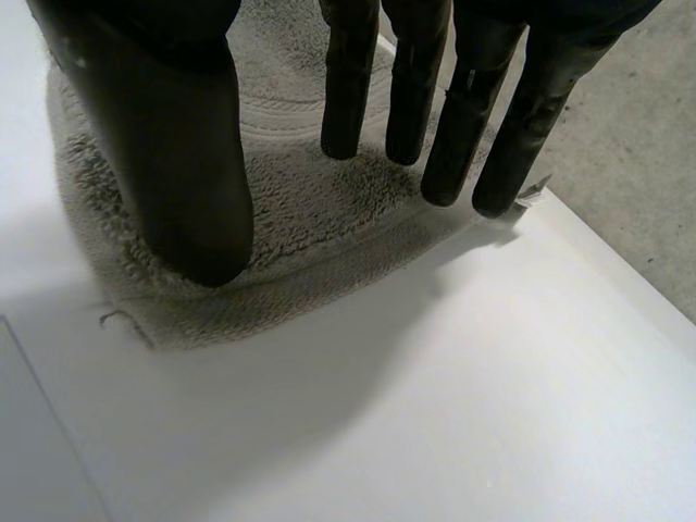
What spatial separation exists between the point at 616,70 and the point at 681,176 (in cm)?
13.3

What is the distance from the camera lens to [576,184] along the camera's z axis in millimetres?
501

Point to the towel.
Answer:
(315, 238)

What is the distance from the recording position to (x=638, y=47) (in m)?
0.444

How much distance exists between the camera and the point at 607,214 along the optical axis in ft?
1.604

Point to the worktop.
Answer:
(435,390)

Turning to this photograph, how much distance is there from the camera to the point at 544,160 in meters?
0.516

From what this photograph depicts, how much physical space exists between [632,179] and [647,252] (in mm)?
83

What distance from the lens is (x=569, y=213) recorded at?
488 mm

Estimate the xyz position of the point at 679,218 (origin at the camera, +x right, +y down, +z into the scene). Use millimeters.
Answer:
(357, -42, 452)

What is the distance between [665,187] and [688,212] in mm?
35

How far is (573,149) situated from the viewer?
49.6 centimetres

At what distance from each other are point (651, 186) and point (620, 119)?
8.1cm

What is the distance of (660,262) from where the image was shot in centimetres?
46.9

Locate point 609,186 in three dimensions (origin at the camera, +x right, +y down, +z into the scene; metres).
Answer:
(0.301, -0.080, 0.482)

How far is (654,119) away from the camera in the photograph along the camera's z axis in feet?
1.468
